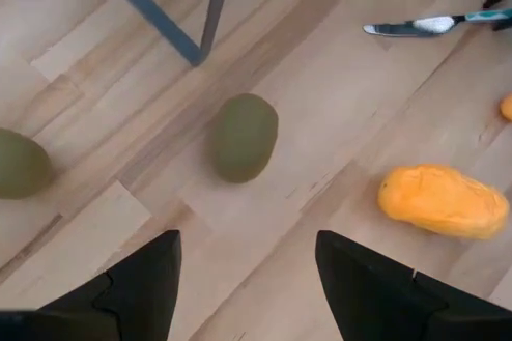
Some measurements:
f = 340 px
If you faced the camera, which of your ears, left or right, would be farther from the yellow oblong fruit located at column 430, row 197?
right
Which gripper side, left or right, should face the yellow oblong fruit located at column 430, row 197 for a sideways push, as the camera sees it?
right
